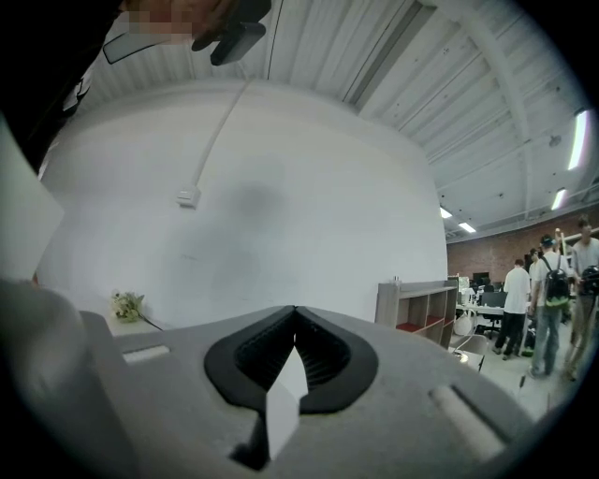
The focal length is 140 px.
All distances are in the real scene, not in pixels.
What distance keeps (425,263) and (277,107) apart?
1531mm

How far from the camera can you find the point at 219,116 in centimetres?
64.0

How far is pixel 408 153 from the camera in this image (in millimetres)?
1053

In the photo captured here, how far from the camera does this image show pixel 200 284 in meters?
0.489

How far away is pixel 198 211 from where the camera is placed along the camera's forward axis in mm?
537

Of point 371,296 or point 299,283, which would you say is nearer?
point 299,283

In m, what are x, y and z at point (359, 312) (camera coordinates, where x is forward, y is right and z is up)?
(0.632, 0.314, -0.380)

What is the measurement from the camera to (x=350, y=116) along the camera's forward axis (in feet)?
3.032

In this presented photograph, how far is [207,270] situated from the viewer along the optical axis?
1.663 ft

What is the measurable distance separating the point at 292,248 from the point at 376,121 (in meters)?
1.468

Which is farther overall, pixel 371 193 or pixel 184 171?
pixel 371 193

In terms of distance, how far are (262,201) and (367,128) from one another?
3.628 ft

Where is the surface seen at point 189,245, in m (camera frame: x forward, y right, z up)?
(0.505, -0.451, -0.036)

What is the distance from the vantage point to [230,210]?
1.882ft

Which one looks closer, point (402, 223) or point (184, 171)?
point (184, 171)

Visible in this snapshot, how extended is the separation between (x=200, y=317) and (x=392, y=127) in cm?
212.4

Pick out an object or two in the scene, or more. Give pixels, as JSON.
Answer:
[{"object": "flowers", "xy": [126, 306]}]

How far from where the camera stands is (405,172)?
3.136 ft
